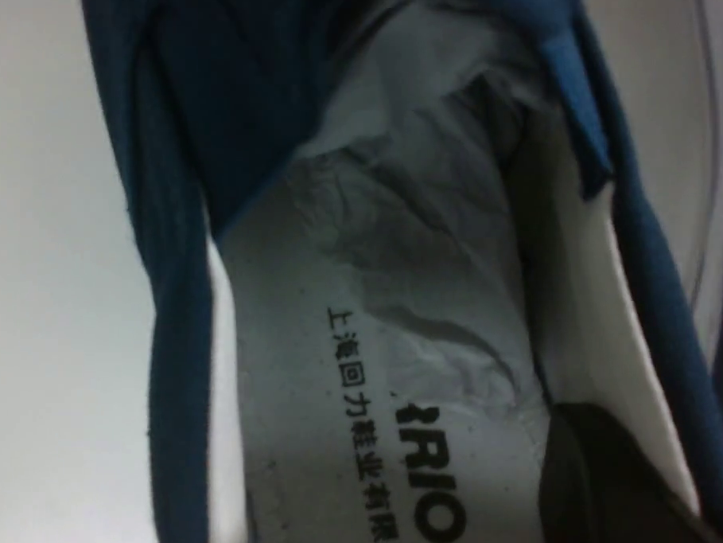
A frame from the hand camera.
What's the z-distance of the point at (608, 529) from the camera? Reply in plain English.
8.5 centimeters from the camera.
I'd like the distance from the camera to the point at (88, 373). Reply in plain English.
I'd estimate 21.5 centimeters.
Checking: how far is the point at (96, 187) from my camera right now? Reply in plain English.
I'd say 21.3 centimeters.
Of the point at (565, 427) and the point at (77, 341), which one is farther from the camera? Reply in plain English.
The point at (77, 341) sits farther back.
If you measured straight from the point at (77, 341) to the point at (29, 531) with a ruler, what would you get? Reply in plain English.
About 6.0 centimeters.
